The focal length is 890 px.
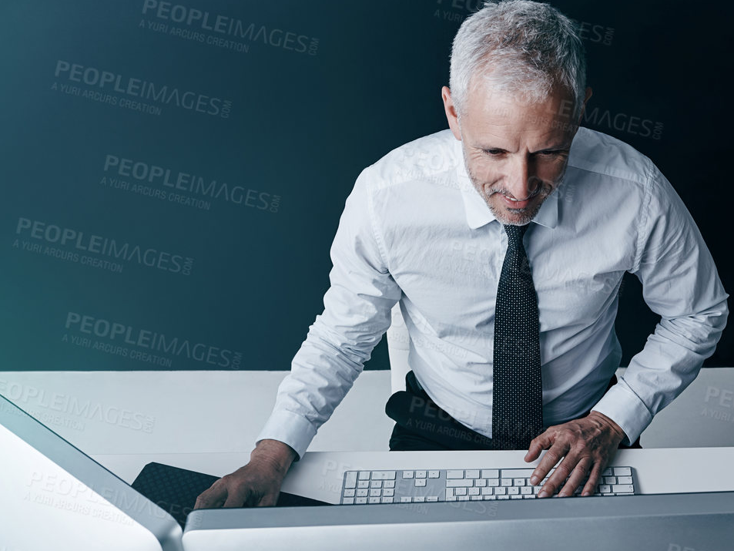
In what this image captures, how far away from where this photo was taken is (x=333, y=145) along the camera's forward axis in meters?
2.51

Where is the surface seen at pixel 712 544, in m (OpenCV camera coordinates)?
(0.29, 0.22, 0.71)

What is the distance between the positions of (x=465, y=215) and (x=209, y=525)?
0.92 metres

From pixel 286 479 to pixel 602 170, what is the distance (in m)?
0.77

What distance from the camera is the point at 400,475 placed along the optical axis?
1341mm

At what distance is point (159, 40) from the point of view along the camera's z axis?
2.43 m

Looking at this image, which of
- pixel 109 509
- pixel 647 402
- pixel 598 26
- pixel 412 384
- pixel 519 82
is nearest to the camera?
pixel 109 509

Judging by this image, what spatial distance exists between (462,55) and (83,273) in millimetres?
1702

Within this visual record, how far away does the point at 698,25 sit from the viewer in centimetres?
225

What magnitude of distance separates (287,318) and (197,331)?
281 millimetres

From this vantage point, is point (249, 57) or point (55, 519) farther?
point (249, 57)

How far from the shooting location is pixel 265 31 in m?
2.39

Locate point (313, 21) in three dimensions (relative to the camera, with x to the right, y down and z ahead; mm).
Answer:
(-132, -649, 2367)

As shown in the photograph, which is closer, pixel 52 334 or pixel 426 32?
pixel 426 32

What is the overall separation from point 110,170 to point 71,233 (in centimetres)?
24

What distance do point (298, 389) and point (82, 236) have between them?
136cm

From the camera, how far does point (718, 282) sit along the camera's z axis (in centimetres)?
169

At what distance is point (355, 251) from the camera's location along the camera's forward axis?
5.42ft

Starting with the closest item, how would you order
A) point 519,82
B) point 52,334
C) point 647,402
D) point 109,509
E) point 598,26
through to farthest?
1. point 109,509
2. point 519,82
3. point 647,402
4. point 598,26
5. point 52,334

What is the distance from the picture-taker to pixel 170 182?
2599 mm

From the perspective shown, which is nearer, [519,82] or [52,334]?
[519,82]

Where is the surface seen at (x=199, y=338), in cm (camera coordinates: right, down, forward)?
(-51, 20, 283)

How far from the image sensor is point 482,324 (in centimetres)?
166
